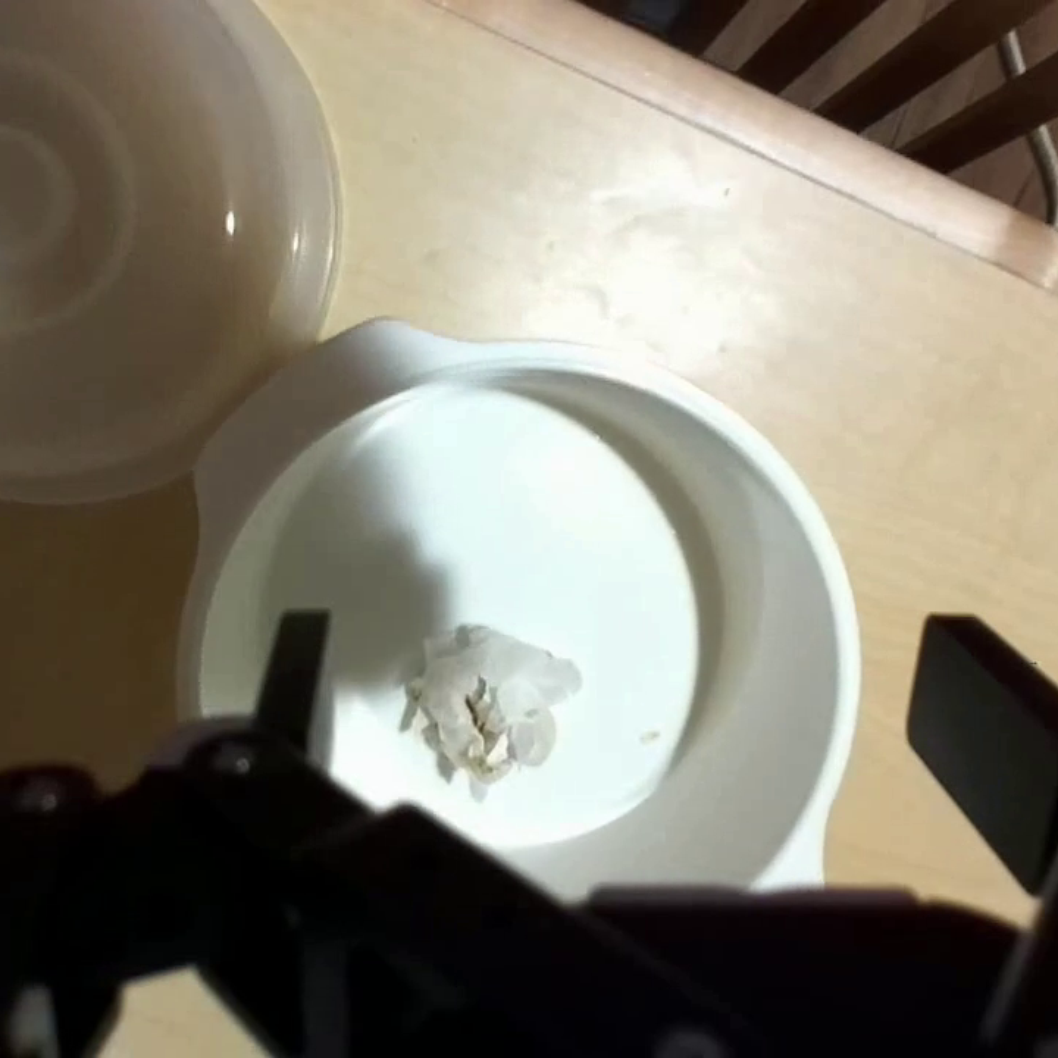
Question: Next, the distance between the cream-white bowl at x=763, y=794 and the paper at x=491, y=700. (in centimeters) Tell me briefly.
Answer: distance from the cream-white bowl at x=763, y=794 to the paper at x=491, y=700 is roughly 10.2 centimeters

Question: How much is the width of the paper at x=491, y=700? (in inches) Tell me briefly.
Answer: The paper at x=491, y=700 measures 2.4 inches across.

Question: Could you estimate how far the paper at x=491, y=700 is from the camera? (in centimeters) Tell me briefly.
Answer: In this image, the depth of the paper at x=491, y=700 is roughly 40.8 centimeters.

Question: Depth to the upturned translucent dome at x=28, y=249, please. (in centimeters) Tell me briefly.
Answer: The upturned translucent dome at x=28, y=249 lies at roughly 33.6 centimeters from the camera.

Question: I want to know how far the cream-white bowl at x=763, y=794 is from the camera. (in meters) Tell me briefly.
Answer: From the viewpoint of this photo, the cream-white bowl at x=763, y=794 is 0.369 meters away.

